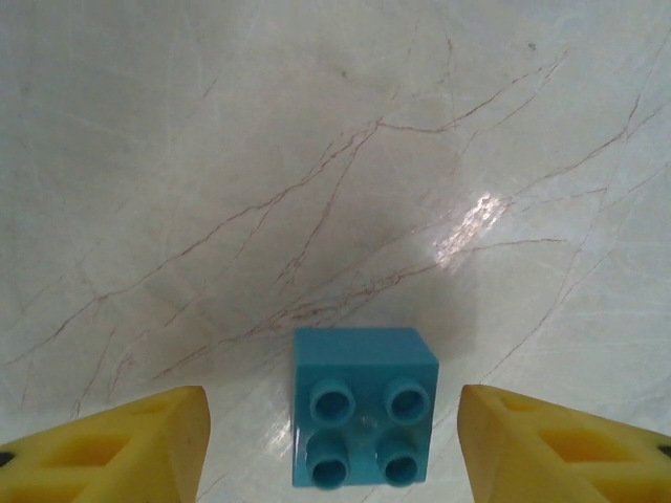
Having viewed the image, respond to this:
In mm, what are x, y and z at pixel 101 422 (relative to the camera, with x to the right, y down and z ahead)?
(-41, 30, 73)

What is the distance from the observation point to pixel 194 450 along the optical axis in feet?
0.278

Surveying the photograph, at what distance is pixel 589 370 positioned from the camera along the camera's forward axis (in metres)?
0.117

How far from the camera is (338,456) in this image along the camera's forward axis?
87mm

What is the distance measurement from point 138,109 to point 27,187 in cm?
3.0

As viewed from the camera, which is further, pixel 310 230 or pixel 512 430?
pixel 310 230

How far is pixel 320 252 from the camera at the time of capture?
0.100 meters

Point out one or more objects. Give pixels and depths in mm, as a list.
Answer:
- single blue lego [364,407]: 90 mm

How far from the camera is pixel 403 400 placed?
89 mm

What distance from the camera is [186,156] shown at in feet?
0.302

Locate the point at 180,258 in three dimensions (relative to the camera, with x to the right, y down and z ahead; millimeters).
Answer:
(-35, 1, 97)

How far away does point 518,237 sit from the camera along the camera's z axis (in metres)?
0.105

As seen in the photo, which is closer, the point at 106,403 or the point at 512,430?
the point at 512,430

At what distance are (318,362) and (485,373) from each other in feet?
0.175

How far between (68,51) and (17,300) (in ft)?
0.187

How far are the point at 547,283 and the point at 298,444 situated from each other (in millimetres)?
76

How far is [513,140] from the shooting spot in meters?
0.099
